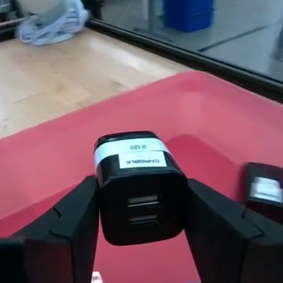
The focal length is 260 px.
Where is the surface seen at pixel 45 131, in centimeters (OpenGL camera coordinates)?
(-7.4, 0.7, -18.6)

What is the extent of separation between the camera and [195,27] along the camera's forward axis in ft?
10.188

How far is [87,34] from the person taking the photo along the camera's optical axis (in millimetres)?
559

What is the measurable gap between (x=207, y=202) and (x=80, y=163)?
16.2cm

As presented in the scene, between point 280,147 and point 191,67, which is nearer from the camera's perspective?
point 280,147

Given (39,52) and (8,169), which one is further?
(39,52)

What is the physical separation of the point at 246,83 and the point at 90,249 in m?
0.328

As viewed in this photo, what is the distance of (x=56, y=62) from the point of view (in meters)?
0.446

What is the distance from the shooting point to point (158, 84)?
233mm

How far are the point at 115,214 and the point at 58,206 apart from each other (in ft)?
0.083

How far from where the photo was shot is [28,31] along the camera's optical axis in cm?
53.1

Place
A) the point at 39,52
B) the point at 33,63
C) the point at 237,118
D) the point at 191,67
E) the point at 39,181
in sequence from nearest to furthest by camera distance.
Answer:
the point at 39,181
the point at 237,118
the point at 191,67
the point at 33,63
the point at 39,52

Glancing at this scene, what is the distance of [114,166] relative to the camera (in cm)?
9.2

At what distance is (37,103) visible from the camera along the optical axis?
33.9 centimetres

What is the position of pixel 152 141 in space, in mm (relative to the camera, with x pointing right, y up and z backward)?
(4, 0, -107)

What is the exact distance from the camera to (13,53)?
49.0 centimetres

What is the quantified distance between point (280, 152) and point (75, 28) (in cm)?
48.8
